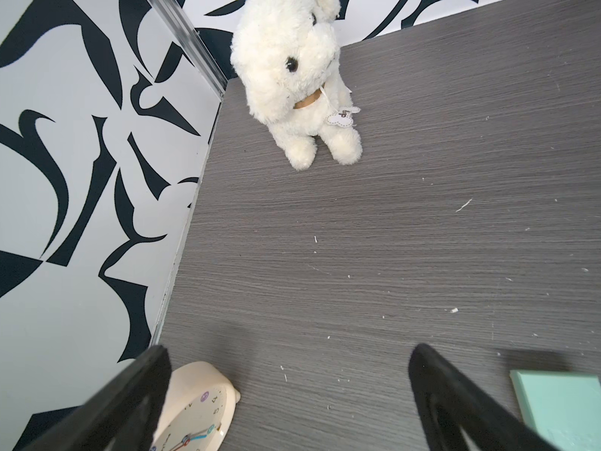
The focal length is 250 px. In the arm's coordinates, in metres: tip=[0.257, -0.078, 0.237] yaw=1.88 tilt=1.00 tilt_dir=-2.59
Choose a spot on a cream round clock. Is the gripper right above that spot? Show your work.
Cream round clock: pixel (201, 398)
Going straight down, the gripper lands at: (355, 359)
Gap right in the image ≈ -0.152 m
Gap up in the image ≈ -0.033 m
Image right, in the arm's axes = (cos(yaw), sin(yaw)) = (cos(1.88), sin(1.88)) = (-0.304, 0.953)
Image up, in the arm's axes = (-sin(yaw), cos(yaw)) = (-0.953, -0.304)
Move = gap right × image right + gap up × image up = -0.152 × (-0.304, 0.953) + (-0.033) × (-0.953, -0.304) = (0.078, -0.135) m
Target = tip + move = (0.257, -0.078) + (0.078, -0.135) = (0.335, -0.213) m
Distance to move = √(0.078² + (-0.135)²) = 0.156 m
Lined up (within 0.02 m)? 0.156 ≥ 0.02, so no
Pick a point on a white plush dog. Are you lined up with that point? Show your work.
White plush dog: pixel (286, 49)
Going straight down, the gripper lands at: (355, 359)
Gap right in the image ≈ -0.012 m
Gap up in the image ≈ 0.255 m
Image right, in the arm's axes = (cos(yaw), sin(yaw)) = (cos(1.88), sin(1.88)) = (-0.304, 0.953)
Image up, in the arm's axes = (-sin(yaw), cos(yaw)) = (-0.953, -0.304)
Move = gap right × image right + gap up × image up = -0.012 × (-0.304, 0.953) + 0.255 × (-0.953, -0.304) = (-0.239, -0.089) m
Target = tip + move = (0.257, -0.078) + (-0.239, -0.089) = (0.018, -0.167) m
Distance to move = √((-0.239)² + (-0.089)²) = 0.255 m
Lined up (within 0.02 m)? 0.255 ≥ 0.02, so no
